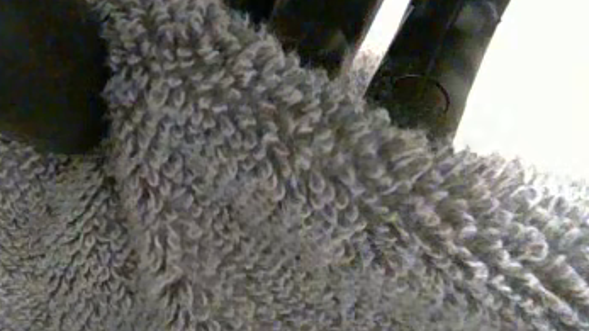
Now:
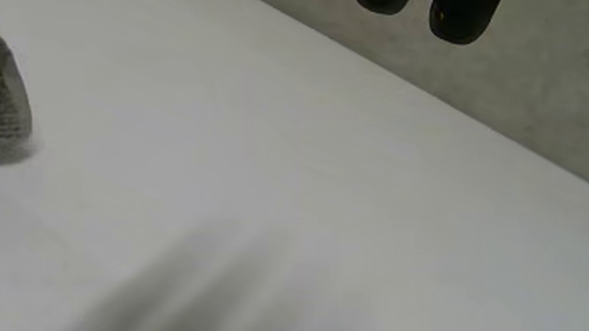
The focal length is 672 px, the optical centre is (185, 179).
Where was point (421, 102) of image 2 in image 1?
out of view
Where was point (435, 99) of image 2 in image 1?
out of view
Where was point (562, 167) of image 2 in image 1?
out of view
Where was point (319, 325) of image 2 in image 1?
out of view
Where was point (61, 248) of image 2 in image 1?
out of view
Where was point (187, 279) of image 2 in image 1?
out of view
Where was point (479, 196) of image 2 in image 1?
out of view
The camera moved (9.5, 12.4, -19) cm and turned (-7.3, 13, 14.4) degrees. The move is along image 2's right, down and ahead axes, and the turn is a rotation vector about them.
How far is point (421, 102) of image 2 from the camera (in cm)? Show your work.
Same point in image 1: out of view, so can't triangulate
Depth ≈ 67.3 cm
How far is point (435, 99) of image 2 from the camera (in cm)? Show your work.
Same point in image 1: out of view, so can't triangulate
Depth ≈ 70.6 cm
